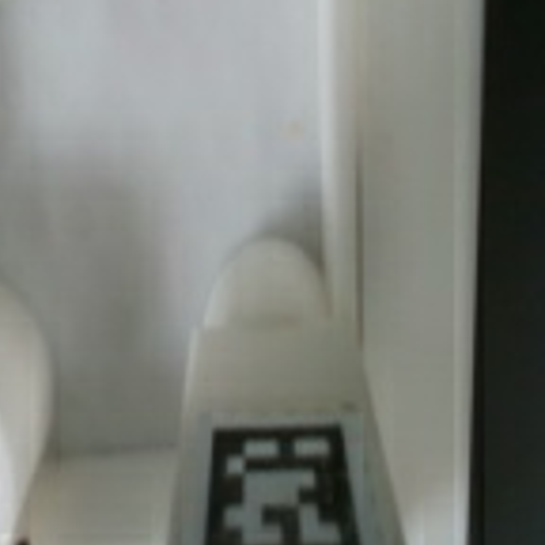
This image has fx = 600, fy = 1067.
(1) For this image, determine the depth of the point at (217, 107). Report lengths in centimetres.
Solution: Close to 13.1 centimetres.
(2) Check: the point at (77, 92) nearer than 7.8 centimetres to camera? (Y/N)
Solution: N.
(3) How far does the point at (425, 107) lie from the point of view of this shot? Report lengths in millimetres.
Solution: Roughly 107 millimetres.
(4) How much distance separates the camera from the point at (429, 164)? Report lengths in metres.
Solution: Around 0.109 metres.
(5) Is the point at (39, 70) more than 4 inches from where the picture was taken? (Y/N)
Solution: Y.
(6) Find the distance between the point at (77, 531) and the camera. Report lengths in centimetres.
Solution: Somewhere near 13.1 centimetres.
